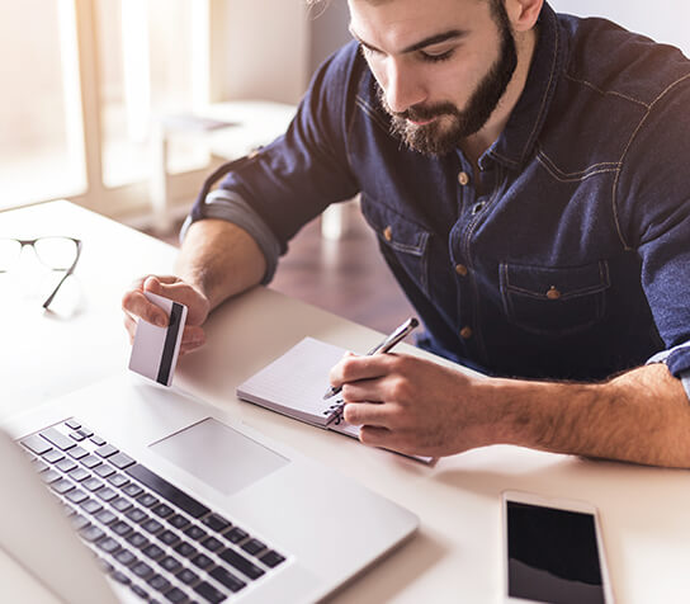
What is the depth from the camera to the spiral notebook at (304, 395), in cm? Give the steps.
Edge pixels: (236, 389), (360, 432)
Actual size across the line of sight ~ 15.0 cm
Size in pixels = sqrt((360 - 236)**2 + (432 - 389)**2) = 131 px
Focal length ~ 770 px
Depth = focal length * actual size / size in pixels = 770 * 15.0 / 131 = 88.2 cm
